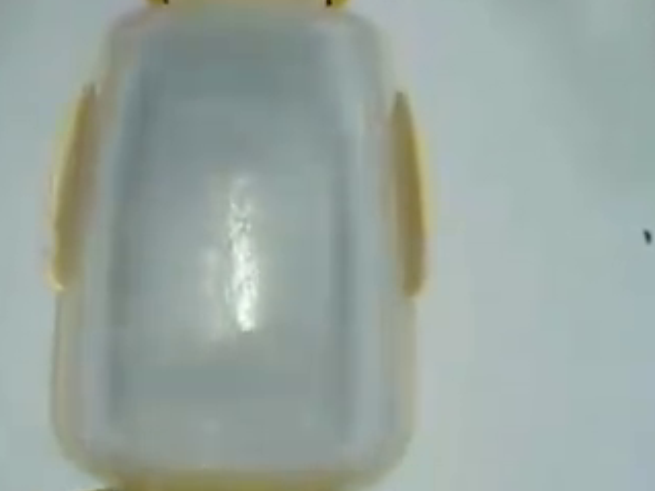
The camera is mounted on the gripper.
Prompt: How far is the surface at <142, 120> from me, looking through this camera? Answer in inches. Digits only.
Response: 7.7

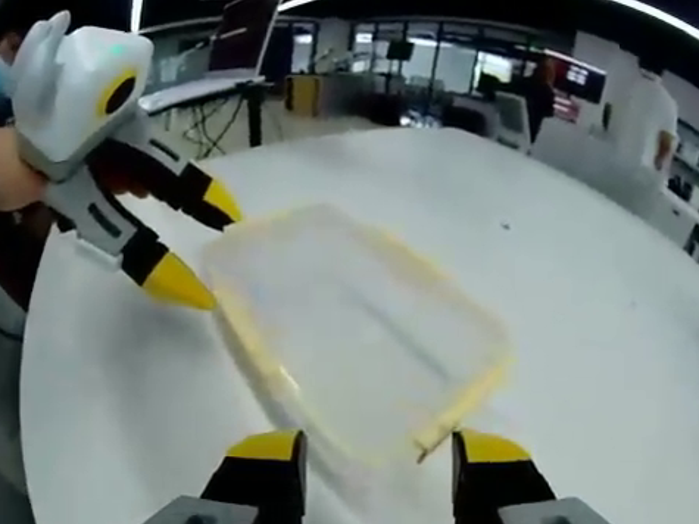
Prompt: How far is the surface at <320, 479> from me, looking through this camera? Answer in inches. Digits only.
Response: 5.4

